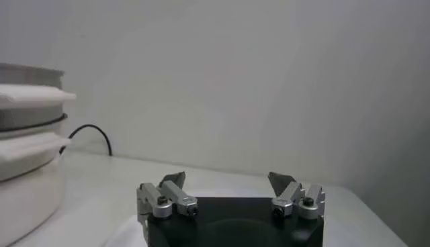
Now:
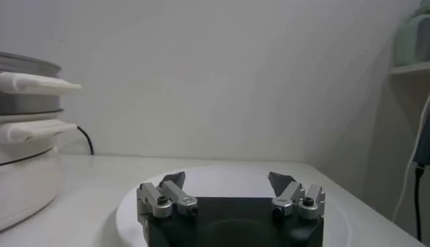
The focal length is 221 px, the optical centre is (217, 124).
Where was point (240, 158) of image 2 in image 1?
[266, 171]
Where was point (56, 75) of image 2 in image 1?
[56, 80]
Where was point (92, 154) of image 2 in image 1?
[110, 154]
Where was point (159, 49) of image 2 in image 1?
[181, 45]
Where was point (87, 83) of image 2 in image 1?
[106, 81]
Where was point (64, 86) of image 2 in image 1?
[53, 98]
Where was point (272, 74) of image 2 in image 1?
[311, 76]
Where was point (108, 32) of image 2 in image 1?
[128, 26]
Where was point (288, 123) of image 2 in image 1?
[327, 134]
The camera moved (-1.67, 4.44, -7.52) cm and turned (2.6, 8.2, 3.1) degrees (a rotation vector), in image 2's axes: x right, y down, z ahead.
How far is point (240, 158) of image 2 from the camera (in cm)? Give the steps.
Match in image 1: (266, 171)
Lens distortion: small
Without the rotation = (266, 171) rotated by (-2.6, -8.2, -3.1) degrees = (237, 179)
Parallax in y = 179 - 158 = 21 px
Pixels from centre = 179 - 124 = 55 px
Depth = (focal length · move down - pixels from centre · move ahead) / parallax = (221 · 4.44 - 55 · (-7.52)) / 21 = (981.24 - (-413.6)) / 21 = 1394.84 / 21 = 66.4 cm
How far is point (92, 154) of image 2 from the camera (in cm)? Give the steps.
Match in image 1: (110, 154)
Lens distortion: small
Without the rotation = (110, 154) rotated by (-2.6, -8.2, -3.1) degrees = (69, 175)
Parallax in x = 69 - 92 = -23 px
Pixels from centre = 69 - 217 = -148 px
Depth = (focal length · move right - pixels from centre · move ahead) / parallax = (221 · (-1.67) - (-148) · (-7.52)) / (-23) = (-369.07 - 1112.96) / (-23) = -1482.03 / (-23) = 64.4 cm
